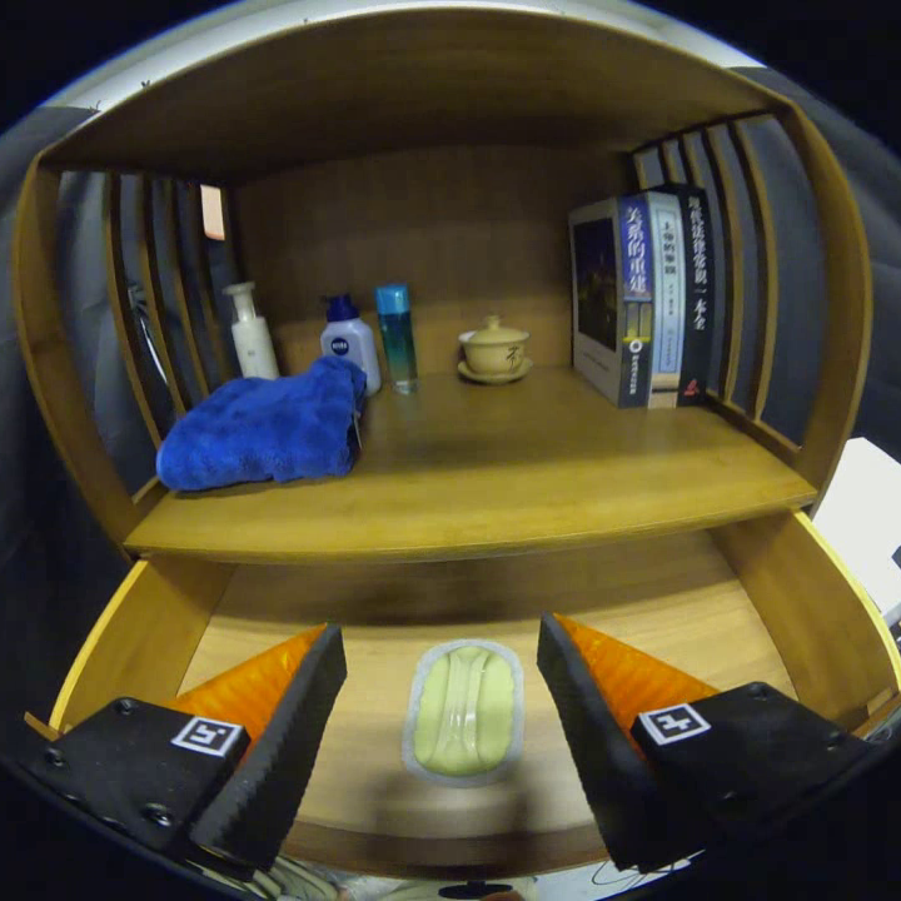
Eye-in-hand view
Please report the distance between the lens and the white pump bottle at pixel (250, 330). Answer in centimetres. Looks like 41.3 cm.
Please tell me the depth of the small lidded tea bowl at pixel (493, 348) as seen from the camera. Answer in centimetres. The small lidded tea bowl at pixel (493, 348) sits about 43.1 cm away.
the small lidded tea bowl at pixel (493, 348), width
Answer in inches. roughly 3.0 in
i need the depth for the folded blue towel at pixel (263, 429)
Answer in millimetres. It's 281 mm away.
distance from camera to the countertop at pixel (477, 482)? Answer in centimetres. Looks like 28.5 cm.
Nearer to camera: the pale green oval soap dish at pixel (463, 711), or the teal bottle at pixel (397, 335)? The closer one is the pale green oval soap dish.
